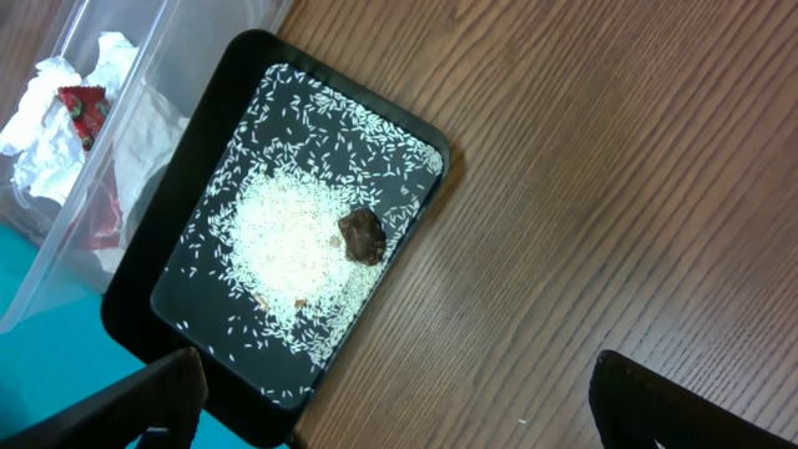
[request] Must the jaws be moved left so they line up with the black tray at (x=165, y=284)? Yes or no?
[reply] Yes.
